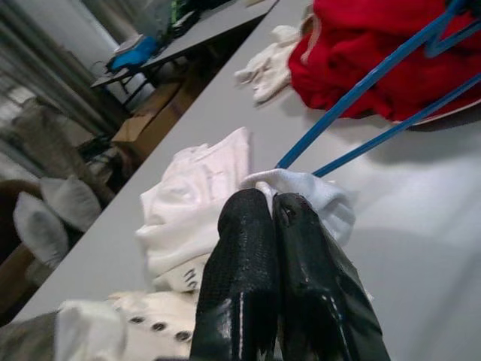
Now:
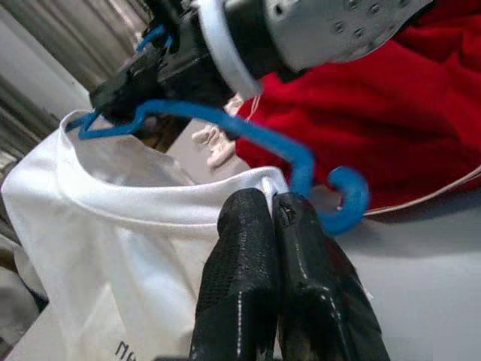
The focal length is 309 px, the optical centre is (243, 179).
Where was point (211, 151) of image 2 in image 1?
[255, 89]
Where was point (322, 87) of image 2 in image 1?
[401, 17]
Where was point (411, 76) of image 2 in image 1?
out of view
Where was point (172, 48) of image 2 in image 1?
out of view
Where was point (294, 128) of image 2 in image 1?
[365, 57]
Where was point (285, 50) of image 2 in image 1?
out of view
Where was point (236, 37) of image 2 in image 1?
out of view
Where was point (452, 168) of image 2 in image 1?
out of view
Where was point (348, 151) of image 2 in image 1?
[413, 79]
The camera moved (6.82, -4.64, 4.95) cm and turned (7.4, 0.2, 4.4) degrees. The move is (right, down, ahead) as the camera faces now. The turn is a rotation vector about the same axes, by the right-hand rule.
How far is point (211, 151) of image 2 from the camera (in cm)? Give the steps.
In image 1: (255, 89)
Lens distortion: small
Corrected for the turn = (255, 89) rotated by (-7.4, -0.2, -4.4) degrees = (248, 130)
Shift in x = 248 − 211 = 37 px
Pixels from centre = 248 − 243 = 5 px
Depth = (focal length × move right − pixels from centre × move ahead) / shift = (309 × 6.82 − 5 × 4.95) / 37 = (2107.38 − 24.75) / 37 = 2082.63 / 37 = 56.3 cm
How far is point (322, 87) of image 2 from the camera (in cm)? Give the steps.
In image 1: (401, 17)
Lens distortion: small
Corrected for the turn = (401, 17) rotated by (-7.4, -0.2, -4.4) degrees = (380, 54)
Shift in x = 380 − 322 = 58 px
Pixels from centre = 380 − 243 = 137 px
Depth = (focal length × move right − pixels from centre × move ahead) / shift = (309 × 6.82 − 137 × 4.95) / 58 = (2107.38 − 678.15) / 58 = 1429.23 / 58 = 24.6 cm
